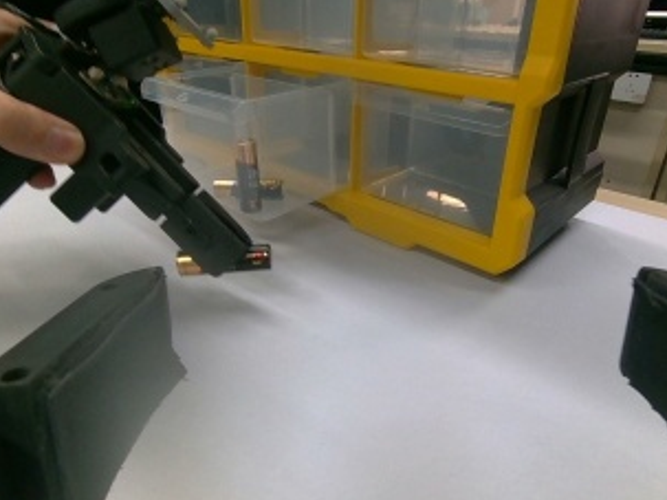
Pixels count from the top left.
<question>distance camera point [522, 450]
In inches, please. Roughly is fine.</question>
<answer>7 in</answer>
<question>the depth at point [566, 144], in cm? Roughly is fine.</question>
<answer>29 cm</answer>
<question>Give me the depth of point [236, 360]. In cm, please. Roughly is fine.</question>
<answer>23 cm</answer>
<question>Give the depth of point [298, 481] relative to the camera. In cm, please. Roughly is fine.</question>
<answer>18 cm</answer>
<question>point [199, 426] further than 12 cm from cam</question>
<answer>yep</answer>
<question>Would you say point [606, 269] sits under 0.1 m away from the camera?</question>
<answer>nope</answer>
